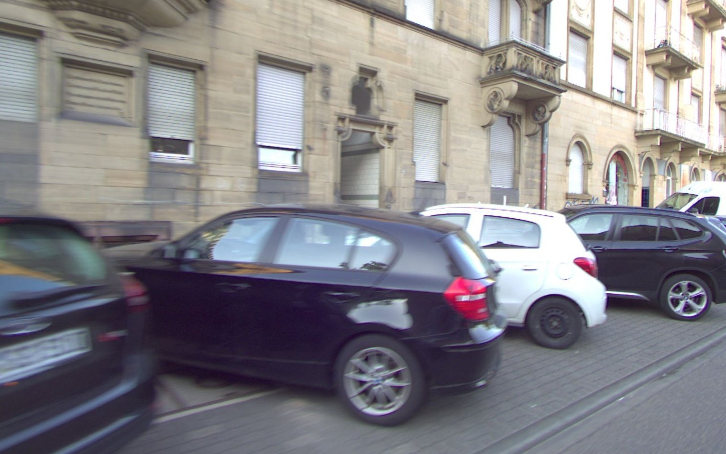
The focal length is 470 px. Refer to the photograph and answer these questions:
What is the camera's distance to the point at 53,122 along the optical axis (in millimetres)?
7068

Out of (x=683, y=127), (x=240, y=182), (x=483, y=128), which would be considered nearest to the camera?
(x=240, y=182)

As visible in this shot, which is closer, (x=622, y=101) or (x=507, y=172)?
(x=507, y=172)

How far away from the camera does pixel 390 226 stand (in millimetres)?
3386

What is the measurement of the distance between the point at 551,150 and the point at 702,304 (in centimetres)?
971

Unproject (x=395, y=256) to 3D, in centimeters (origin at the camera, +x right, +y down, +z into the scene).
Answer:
(23, 20, 337)

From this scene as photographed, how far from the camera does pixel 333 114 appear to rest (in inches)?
398

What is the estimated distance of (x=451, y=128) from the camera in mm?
12442

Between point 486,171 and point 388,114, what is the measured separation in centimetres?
388

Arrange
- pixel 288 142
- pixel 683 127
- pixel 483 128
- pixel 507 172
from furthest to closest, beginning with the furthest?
pixel 683 127
pixel 507 172
pixel 483 128
pixel 288 142

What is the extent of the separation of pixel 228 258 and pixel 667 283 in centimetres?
615

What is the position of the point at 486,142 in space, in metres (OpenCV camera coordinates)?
(3.52, -2.32, 13.37)

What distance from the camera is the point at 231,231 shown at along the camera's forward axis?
3812 mm

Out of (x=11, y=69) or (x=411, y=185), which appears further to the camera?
(x=411, y=185)

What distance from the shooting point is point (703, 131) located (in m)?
22.5

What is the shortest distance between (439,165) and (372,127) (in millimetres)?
2463

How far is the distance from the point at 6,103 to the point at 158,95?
2.09 metres

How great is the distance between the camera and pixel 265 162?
31.2ft

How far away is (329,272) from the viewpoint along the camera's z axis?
458 centimetres

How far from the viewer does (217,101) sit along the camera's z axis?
8.58m

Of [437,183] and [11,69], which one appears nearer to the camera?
[11,69]

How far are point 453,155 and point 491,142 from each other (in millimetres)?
1936

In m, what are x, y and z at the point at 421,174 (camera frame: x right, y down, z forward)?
(1.49, -1.29, 12.12)
